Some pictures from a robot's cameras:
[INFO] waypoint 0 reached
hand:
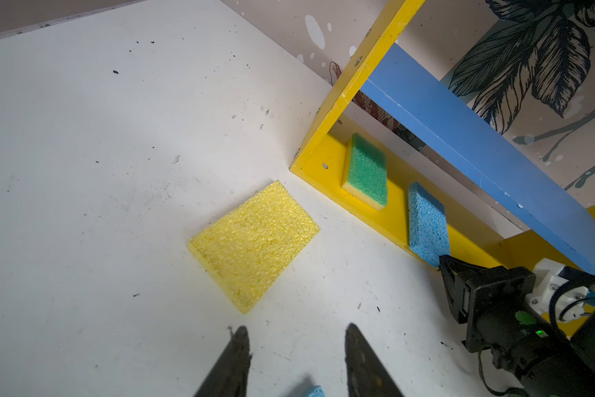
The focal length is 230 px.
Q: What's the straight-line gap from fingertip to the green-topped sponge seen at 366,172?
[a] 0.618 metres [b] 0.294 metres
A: b
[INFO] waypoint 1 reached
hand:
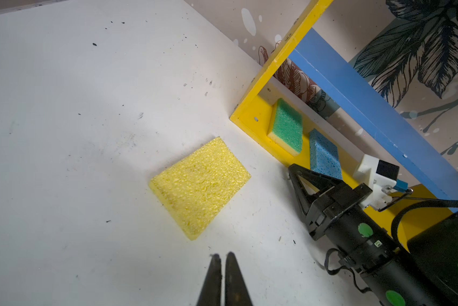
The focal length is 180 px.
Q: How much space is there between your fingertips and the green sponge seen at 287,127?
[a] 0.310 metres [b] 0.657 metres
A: a
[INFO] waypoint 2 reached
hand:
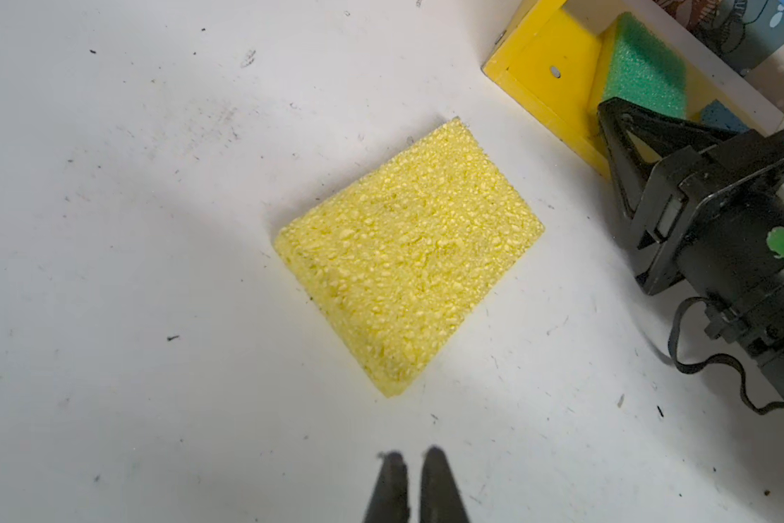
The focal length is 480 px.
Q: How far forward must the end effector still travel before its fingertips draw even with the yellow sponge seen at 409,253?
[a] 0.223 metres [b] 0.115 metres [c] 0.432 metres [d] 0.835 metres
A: b
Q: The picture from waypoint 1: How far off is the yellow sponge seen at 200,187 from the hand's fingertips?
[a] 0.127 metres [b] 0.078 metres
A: a
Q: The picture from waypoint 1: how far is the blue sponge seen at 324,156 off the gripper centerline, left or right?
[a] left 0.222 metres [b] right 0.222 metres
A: b
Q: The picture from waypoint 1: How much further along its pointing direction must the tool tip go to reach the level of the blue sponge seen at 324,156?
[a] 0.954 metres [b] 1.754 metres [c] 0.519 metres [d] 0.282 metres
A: d
